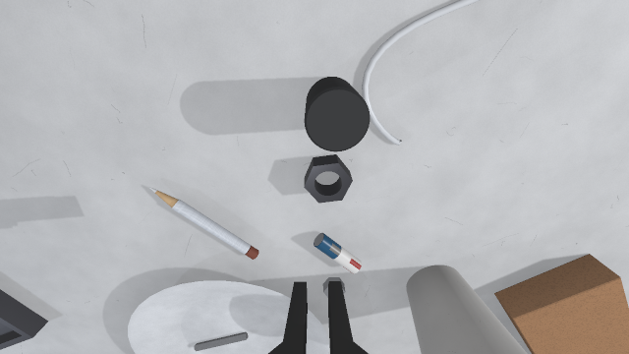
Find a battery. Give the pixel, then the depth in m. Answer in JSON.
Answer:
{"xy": [337, 253], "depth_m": 0.230}

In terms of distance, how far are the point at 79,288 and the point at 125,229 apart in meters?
0.107

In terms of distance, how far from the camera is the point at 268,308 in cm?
27.8

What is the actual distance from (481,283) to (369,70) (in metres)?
0.250

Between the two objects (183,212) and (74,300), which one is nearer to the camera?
(183,212)

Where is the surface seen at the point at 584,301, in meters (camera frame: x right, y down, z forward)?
(0.251, 0.116, 0.238)

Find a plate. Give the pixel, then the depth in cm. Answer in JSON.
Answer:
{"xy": [215, 319], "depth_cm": 28.6}

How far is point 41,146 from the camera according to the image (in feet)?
0.639

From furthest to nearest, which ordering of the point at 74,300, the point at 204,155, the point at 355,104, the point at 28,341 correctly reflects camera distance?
the point at 28,341 → the point at 74,300 → the point at 204,155 → the point at 355,104

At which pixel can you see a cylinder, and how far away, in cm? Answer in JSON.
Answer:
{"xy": [335, 115], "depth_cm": 13.7}

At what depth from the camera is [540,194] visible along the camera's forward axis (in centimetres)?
21.9

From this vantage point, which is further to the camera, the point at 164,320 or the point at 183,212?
the point at 164,320

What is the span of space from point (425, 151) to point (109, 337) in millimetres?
407

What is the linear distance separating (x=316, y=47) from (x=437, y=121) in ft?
0.333

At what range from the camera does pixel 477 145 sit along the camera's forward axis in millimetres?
198

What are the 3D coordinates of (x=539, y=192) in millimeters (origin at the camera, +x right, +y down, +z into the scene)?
(191, 13, 218)

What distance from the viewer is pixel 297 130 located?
19.1 centimetres

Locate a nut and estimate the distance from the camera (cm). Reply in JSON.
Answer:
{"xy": [331, 189], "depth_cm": 20.5}

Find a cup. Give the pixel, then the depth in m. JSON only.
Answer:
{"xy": [454, 316], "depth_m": 0.204}

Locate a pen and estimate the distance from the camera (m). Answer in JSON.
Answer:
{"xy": [208, 224], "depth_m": 0.220}

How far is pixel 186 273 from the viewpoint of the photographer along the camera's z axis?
258 millimetres

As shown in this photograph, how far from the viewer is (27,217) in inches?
8.86

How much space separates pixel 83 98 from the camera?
179mm
